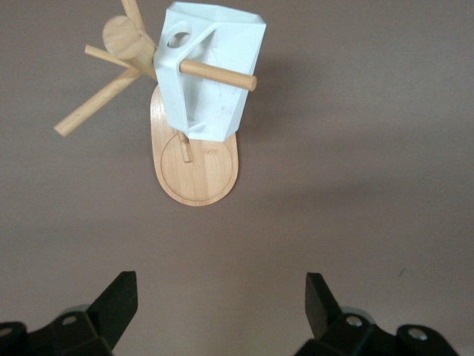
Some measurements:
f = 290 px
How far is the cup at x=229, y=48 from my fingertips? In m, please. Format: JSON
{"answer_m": 0.165}
